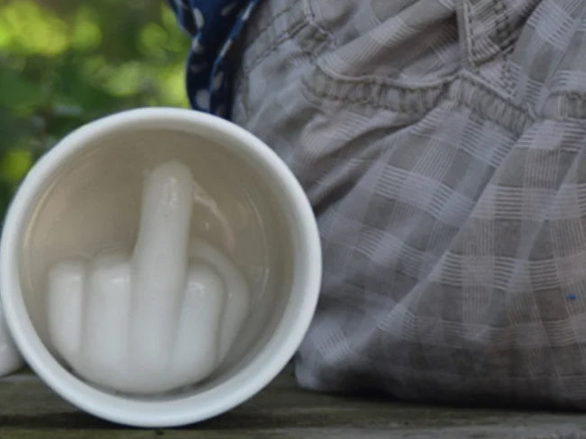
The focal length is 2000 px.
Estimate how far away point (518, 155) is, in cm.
58.6
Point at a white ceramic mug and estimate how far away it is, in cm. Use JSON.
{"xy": [103, 224], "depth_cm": 56.6}
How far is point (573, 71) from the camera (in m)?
0.58
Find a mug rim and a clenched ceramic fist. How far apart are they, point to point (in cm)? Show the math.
Mug rim: at (196, 398), depth ≈ 54.2 cm
Clenched ceramic fist: at (149, 300), depth ≈ 54.1 cm
Gap in the image plane ≈ 2.9 cm
Depth gap = 54.2 - 54.1 = 0.1 cm
Distance = √(gap in the image plane² + depth gap²) = √(2.9² + 0.1²) = 2.9 cm
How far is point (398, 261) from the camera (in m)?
0.62
